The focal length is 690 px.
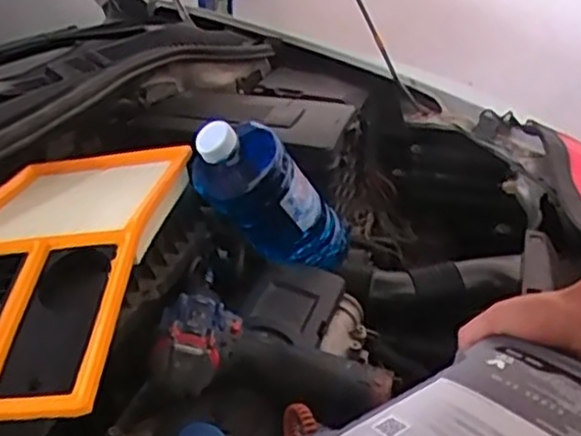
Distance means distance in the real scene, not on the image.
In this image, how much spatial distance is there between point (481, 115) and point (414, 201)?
0.200m

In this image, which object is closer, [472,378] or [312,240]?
[472,378]

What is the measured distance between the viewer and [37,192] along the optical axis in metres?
0.700

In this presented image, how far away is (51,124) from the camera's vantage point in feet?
2.644

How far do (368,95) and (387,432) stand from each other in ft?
2.960

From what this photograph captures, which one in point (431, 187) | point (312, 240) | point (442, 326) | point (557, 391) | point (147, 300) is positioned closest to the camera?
point (557, 391)

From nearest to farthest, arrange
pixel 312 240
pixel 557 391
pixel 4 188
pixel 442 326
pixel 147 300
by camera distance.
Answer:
pixel 557 391, pixel 147 300, pixel 4 188, pixel 312 240, pixel 442 326

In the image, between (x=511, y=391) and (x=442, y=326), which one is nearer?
(x=511, y=391)

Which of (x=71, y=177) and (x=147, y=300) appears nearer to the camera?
(x=147, y=300)

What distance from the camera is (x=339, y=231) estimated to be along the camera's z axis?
83.6 cm

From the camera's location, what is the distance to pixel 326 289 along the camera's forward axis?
78.1 centimetres

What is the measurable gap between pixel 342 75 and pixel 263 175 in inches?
25.29

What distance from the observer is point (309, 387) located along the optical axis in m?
0.588

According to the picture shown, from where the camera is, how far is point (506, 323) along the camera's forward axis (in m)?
0.536

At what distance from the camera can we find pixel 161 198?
0.632 meters

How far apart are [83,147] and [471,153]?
673mm

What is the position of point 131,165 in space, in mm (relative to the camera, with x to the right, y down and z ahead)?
(-173, -57, 749)

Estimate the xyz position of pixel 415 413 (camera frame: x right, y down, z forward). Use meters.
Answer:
(0.081, 0.127, 0.458)

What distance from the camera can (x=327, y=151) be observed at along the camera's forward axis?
3.239 feet

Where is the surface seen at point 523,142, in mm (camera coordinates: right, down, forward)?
(376, -122, 1129)

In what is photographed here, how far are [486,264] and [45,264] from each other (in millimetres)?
587

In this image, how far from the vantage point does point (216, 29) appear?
4.535ft

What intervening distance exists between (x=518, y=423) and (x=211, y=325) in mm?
269
